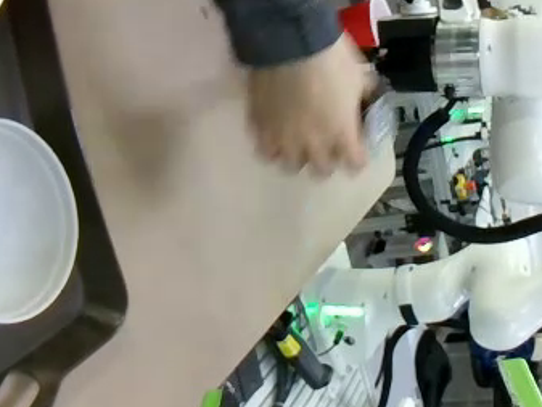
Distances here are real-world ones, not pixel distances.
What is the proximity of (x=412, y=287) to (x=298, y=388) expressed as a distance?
304 millimetres

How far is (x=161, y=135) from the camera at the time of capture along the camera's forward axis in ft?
1.979

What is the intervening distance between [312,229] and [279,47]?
58.5 cm

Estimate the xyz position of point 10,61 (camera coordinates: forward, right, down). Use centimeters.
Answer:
(40.3, -19.9, -10.3)

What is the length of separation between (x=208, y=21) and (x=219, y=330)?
1.243ft

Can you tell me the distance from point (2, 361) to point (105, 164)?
207 millimetres

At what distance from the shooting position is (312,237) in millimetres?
945

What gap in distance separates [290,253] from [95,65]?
0.453 meters

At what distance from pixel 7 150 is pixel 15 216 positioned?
0.046 meters

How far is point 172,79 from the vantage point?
2.100ft

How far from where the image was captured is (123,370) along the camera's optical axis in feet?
1.665

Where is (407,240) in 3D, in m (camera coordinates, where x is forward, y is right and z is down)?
(2.954, 0.703, 0.195)

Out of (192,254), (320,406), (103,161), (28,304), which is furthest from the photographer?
(320,406)

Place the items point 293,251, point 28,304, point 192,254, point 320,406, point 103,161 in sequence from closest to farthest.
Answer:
point 28,304 → point 103,161 → point 192,254 → point 293,251 → point 320,406

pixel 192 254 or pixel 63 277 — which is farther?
pixel 192 254

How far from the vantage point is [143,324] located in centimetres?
55.1

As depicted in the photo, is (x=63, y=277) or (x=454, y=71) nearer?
(x=63, y=277)

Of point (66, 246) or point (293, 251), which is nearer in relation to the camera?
point (66, 246)

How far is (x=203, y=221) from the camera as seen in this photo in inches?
26.63

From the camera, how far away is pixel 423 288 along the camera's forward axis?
3.699ft

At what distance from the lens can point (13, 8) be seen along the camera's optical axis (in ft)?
1.297

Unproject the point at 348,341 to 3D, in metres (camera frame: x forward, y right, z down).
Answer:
(1.205, 0.159, 0.294)

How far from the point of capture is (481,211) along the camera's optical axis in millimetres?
2743
